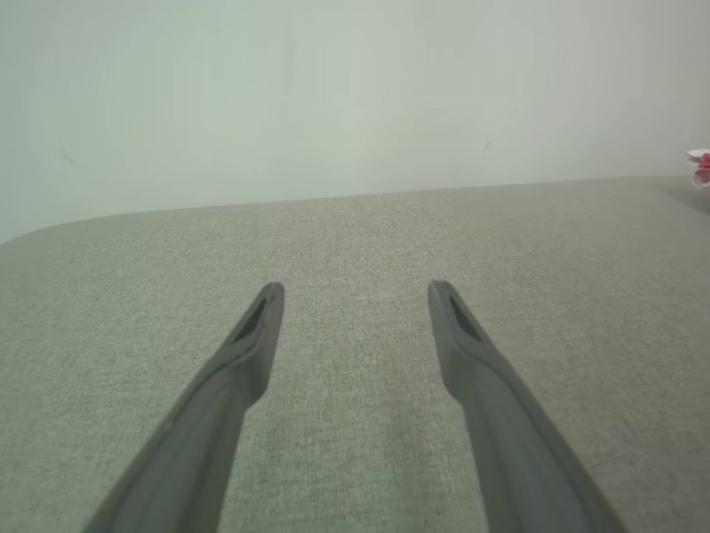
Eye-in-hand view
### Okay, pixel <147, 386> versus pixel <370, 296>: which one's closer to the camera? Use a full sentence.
Weighing pixel <147, 386> against pixel <370, 296> for camera distance, the nearer is pixel <147, 386>.

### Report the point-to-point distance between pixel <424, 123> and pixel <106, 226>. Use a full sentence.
The 3D distance between pixel <424, 123> and pixel <106, 226> comes to 41.2 centimetres.

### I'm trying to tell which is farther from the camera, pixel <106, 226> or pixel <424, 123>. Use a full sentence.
From the camera's viewpoint, the farther of pixel <106, 226> and pixel <424, 123> is pixel <424, 123>.

